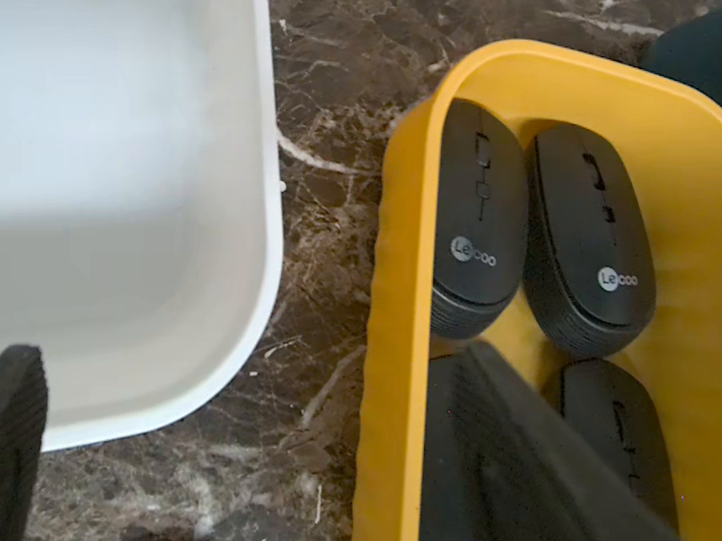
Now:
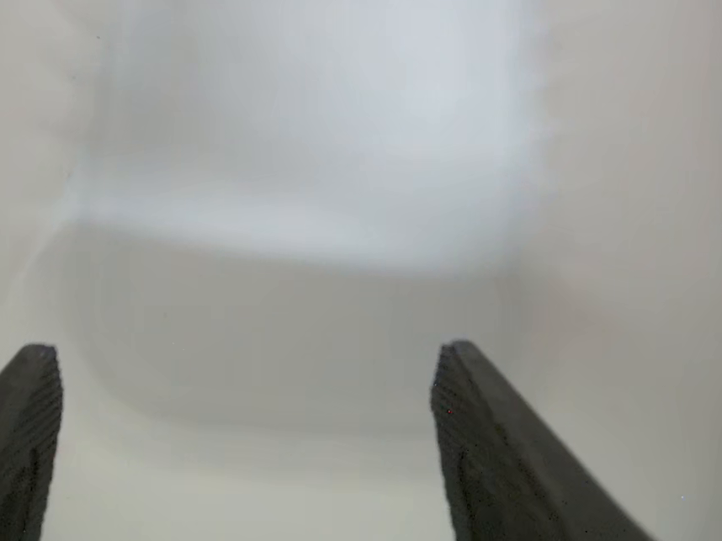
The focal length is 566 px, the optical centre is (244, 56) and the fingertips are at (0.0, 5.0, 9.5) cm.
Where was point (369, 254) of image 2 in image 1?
[85, 206]
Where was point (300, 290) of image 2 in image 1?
[33, 240]
